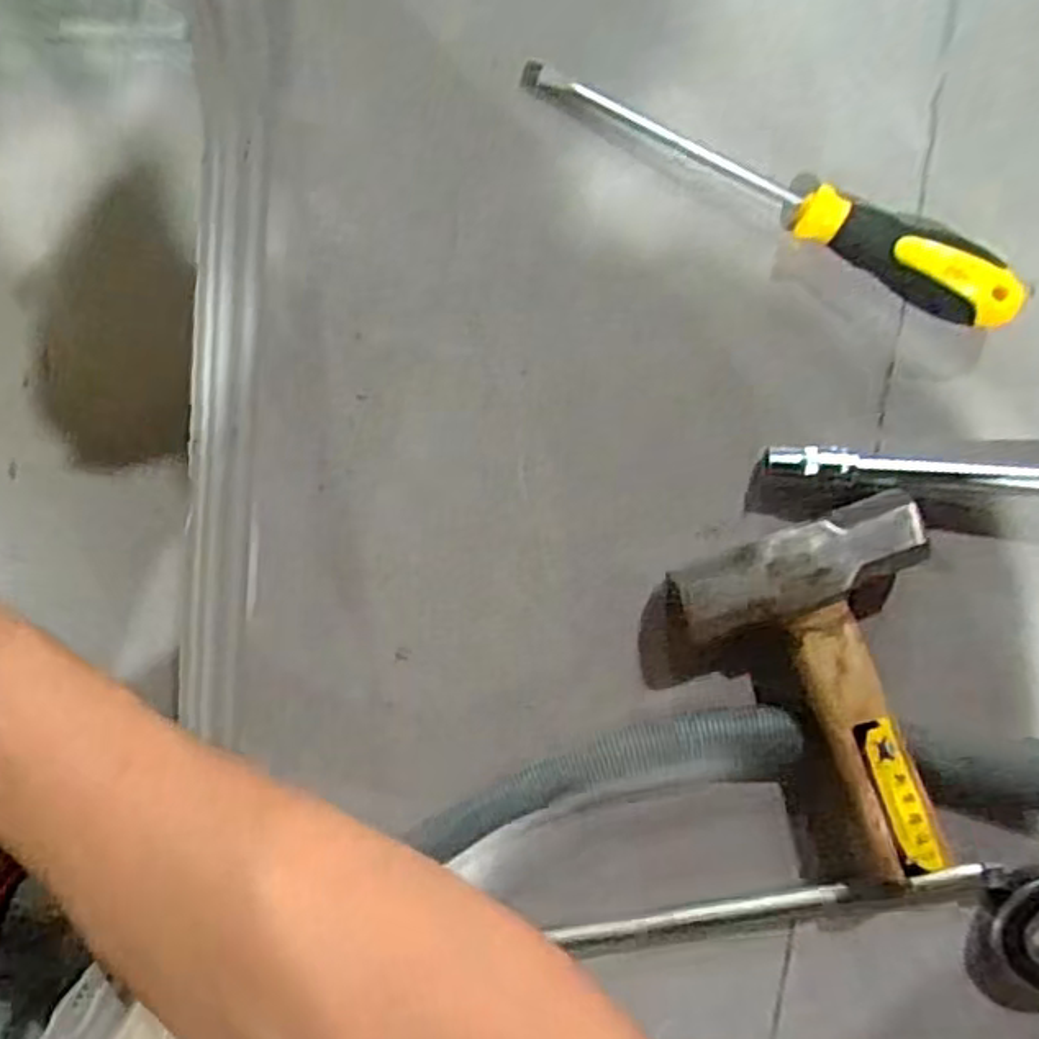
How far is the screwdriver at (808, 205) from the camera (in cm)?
43.5
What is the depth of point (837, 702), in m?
0.414
